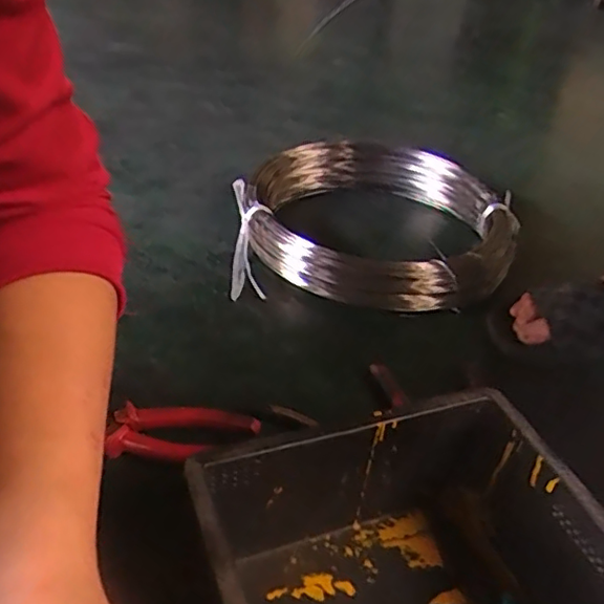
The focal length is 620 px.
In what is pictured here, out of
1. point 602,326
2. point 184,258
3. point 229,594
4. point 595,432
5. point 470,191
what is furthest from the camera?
point 470,191

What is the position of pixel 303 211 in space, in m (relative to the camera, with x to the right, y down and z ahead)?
(0.003, -0.146, 0.988)

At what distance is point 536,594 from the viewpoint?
0.46m

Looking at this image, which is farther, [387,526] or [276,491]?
[387,526]

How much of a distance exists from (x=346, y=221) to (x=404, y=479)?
1.602 feet

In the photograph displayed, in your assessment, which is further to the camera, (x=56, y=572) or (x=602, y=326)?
(x=602, y=326)

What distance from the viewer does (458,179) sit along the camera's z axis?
94.4 centimetres

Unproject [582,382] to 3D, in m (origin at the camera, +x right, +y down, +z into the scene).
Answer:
(0.310, 0.089, 0.680)

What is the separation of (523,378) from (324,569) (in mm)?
328

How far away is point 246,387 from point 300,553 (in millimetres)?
194

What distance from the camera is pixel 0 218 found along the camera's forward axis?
26.7 cm

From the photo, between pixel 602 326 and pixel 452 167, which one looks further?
pixel 452 167

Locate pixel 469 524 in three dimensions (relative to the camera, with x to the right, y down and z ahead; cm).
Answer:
(13.6, 18.1, 49.9)

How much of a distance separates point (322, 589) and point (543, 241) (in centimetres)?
64.2

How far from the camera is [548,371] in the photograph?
67.8 centimetres

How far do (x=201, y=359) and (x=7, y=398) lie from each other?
0.43 metres

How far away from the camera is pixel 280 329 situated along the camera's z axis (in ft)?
2.36

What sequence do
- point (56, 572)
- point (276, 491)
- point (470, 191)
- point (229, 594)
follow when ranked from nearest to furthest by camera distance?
point (56, 572) → point (229, 594) → point (276, 491) → point (470, 191)

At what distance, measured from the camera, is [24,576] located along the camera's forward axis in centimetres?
17.8

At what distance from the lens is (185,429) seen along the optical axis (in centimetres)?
54.0

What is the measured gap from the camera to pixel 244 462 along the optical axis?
40.9cm

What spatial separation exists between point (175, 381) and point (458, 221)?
54.2cm

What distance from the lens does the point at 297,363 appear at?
0.67 metres
